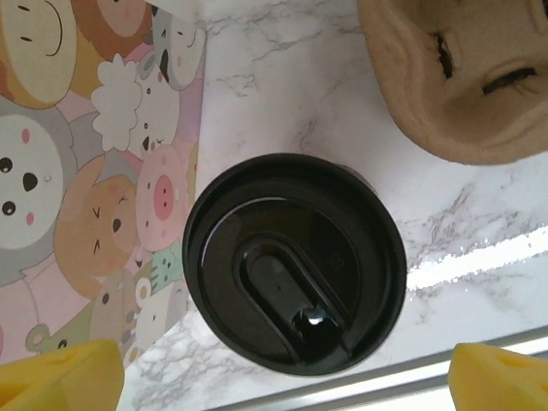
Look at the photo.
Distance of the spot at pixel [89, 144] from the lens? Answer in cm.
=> 17.5
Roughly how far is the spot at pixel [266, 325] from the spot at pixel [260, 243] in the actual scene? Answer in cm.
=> 3.1
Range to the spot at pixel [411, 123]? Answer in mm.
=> 152
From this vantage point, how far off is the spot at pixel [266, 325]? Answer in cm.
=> 13.9
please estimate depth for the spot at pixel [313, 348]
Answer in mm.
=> 133
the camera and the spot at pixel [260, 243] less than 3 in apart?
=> No.
